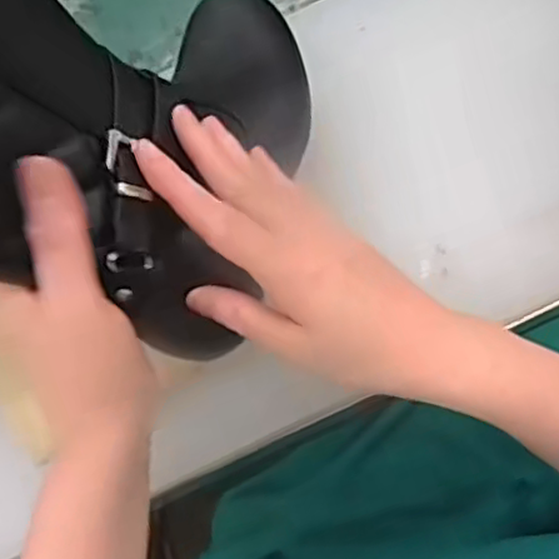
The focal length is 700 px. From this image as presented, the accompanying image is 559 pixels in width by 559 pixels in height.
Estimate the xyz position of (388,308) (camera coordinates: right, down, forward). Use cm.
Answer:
(4.9, 1.3, 30.3)

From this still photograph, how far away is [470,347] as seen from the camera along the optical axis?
0.310 meters

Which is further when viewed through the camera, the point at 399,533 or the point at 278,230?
the point at 399,533

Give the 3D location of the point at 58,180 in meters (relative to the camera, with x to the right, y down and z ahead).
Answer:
(-0.080, -0.035, 0.274)

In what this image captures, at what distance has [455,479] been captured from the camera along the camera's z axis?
1.535ft

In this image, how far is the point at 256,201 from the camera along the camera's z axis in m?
0.332

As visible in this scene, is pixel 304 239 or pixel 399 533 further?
pixel 399 533

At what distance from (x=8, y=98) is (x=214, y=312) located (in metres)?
0.119

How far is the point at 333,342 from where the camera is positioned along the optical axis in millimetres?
310

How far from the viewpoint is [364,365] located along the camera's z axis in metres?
0.312

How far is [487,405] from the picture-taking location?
0.311m

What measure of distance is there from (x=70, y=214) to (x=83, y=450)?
10.2 cm

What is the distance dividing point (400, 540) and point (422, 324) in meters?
0.238

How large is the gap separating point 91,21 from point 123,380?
0.357m

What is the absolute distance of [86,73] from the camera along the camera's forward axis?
0.310 m

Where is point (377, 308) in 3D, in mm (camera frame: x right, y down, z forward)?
(44, 13, 303)

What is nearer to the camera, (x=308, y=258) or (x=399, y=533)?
(x=308, y=258)

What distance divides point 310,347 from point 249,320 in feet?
0.103

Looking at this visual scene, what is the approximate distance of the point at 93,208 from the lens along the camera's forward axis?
298mm

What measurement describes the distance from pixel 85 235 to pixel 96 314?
31 mm

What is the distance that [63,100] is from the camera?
0.972 ft
